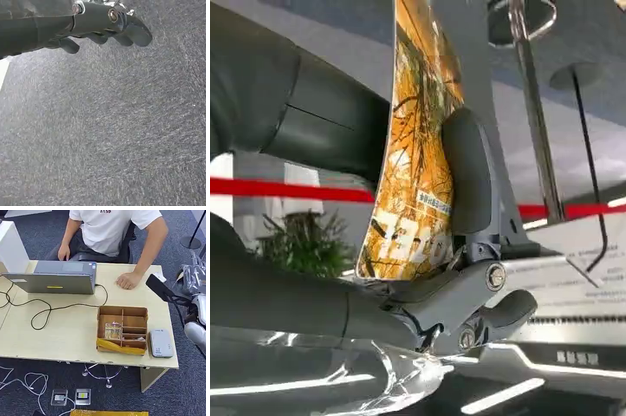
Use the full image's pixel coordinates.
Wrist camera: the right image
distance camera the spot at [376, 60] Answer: Its depth is about 5.9 feet.
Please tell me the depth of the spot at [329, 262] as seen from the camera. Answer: It's about 8.9 feet away.
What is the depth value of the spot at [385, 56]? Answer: Its depth is about 5.9 feet.
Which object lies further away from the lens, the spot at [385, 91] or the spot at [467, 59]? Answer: It would be the spot at [385, 91].
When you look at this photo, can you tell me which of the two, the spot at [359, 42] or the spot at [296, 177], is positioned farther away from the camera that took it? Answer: The spot at [296, 177] is the farther one.
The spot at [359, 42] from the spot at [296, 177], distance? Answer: It's about 4.4 feet.
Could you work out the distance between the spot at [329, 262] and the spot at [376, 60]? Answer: I'd say 4.9 feet.
